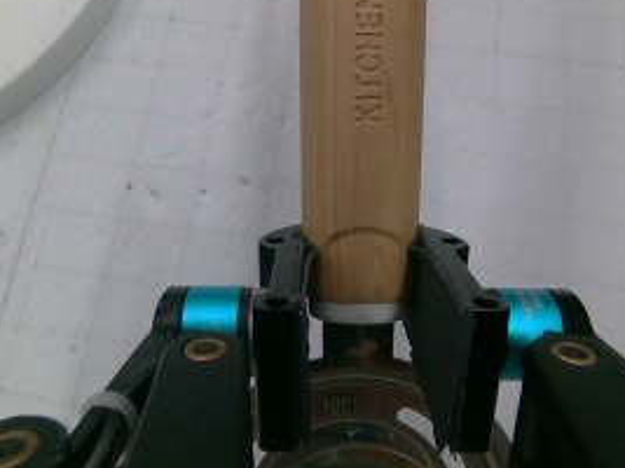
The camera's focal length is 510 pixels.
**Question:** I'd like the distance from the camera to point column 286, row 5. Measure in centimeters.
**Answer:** Roughly 19.1 centimeters from the viewpoint.

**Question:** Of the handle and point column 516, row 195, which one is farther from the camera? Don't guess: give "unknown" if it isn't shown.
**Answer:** Point column 516, row 195, it's more distant.

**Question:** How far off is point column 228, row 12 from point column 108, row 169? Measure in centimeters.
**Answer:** Estimated: 7.4 centimeters.

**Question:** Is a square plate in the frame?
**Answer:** No

